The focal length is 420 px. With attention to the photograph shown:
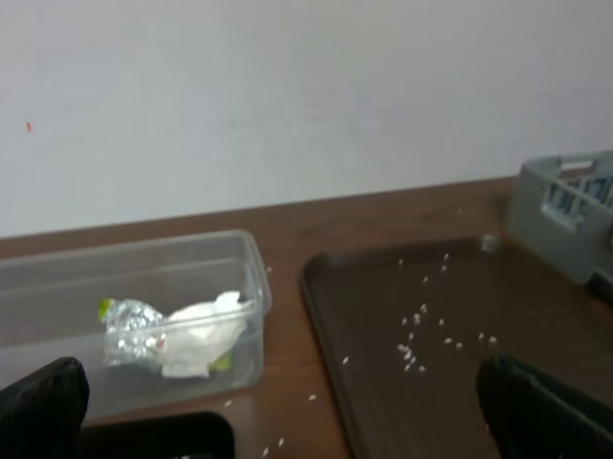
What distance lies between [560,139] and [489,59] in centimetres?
23.3

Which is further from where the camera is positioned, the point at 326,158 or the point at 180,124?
the point at 326,158

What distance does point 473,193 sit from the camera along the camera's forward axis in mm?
739

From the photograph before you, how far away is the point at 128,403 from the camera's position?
35.1 cm

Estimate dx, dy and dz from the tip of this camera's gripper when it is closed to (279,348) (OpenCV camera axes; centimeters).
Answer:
(-2.2, 8.8, 32.8)

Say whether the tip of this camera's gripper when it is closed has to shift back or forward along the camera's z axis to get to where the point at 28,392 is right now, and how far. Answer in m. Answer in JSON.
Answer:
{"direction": "back", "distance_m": 0.023}

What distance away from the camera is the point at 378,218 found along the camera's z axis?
658 mm

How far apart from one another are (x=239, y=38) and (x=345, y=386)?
46.3cm

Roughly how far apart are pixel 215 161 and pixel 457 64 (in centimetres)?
40.9

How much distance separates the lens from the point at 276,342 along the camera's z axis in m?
0.432

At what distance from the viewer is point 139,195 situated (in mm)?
634

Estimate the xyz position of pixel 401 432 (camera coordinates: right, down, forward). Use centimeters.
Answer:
(7.8, 16.8, 34.4)

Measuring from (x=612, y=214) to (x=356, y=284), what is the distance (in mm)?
289

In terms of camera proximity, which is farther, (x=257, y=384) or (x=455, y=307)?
(x=455, y=307)

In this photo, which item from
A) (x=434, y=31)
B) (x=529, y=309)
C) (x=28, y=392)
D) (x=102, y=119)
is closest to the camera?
(x=28, y=392)

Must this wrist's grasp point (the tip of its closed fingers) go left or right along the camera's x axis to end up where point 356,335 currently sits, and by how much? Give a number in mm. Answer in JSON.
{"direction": "right", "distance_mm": 58}

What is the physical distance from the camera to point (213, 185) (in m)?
0.656

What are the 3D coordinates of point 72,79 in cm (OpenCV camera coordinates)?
(-31.3, -20.0, 53.4)

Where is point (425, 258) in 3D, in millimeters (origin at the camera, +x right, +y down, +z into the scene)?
(158, 38, 561)

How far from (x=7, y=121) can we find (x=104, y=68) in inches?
6.01

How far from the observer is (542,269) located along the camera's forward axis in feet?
1.766

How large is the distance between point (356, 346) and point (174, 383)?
18.1 centimetres

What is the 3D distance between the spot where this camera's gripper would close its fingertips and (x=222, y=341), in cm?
25.7

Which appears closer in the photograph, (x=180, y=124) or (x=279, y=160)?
(x=180, y=124)

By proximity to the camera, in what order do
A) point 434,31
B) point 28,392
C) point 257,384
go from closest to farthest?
1. point 28,392
2. point 257,384
3. point 434,31

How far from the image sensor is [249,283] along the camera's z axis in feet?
1.393

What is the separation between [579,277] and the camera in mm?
512
